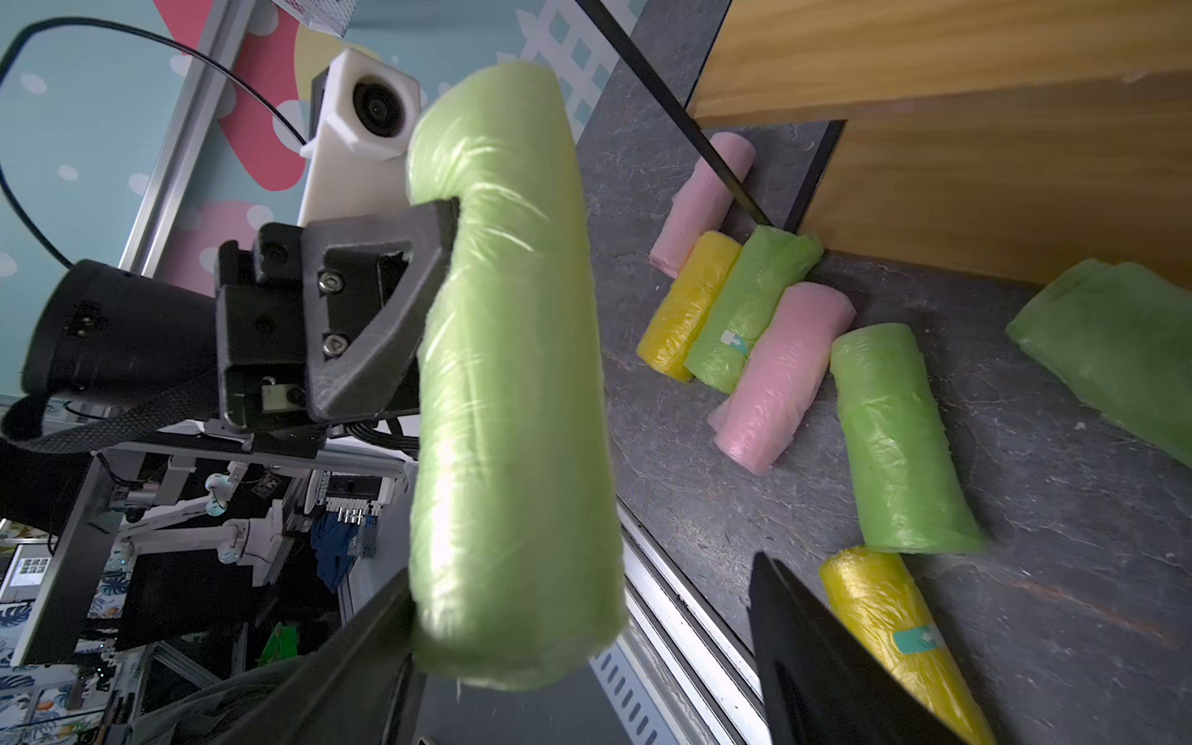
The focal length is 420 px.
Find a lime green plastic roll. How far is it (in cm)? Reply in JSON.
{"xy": [515, 529], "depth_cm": 7.5}
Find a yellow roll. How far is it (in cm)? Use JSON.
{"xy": [677, 321], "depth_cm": 39.8}
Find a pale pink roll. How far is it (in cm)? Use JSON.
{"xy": [701, 200], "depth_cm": 41.7}
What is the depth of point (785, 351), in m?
0.316
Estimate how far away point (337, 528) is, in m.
0.839
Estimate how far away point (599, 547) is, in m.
0.080
